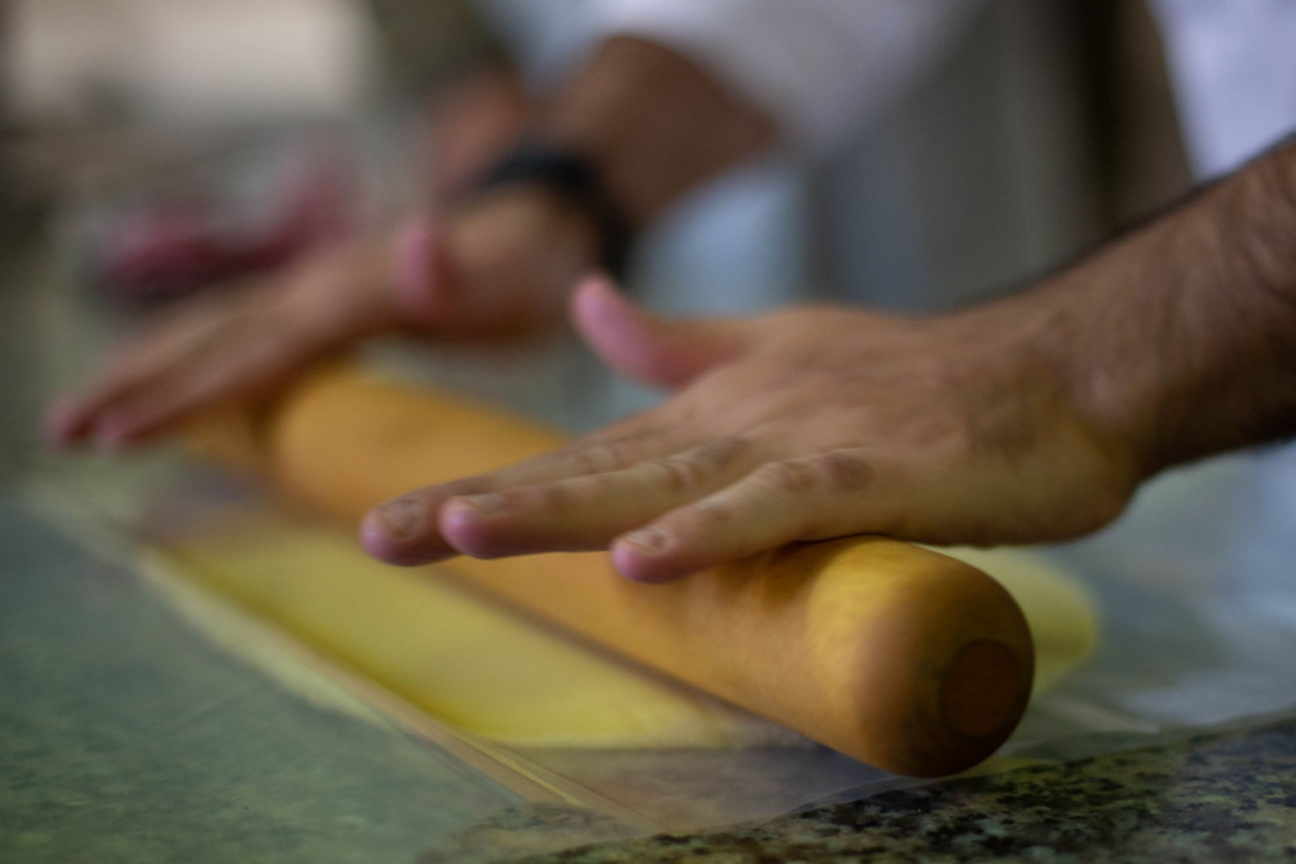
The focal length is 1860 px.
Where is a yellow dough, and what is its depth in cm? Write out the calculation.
Location: (523, 653)
Edges: (162, 553), (1057, 679)
Size in the image = √((1057 − 162)² + (679 − 553)²) = 904 px
Physical size ≈ 26.4 cm
Distance from the camera = focal length × physical size / size in the image = 1860 × 26.4 / 904 = 54.3 cm
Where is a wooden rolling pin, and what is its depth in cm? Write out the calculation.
Location: (707, 628)
Edges: (245, 420), (1019, 714)
Size in the image = √((1019 − 245)² + (714 − 420)²) = 828 px
Physical size ≈ 19.8 cm
Distance from the camera = focal length × physical size / size in the image = 1860 × 19.8 / 828 = 44.5 cm
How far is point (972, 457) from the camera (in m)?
0.465
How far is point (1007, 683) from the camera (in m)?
0.419
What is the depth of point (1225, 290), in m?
0.493
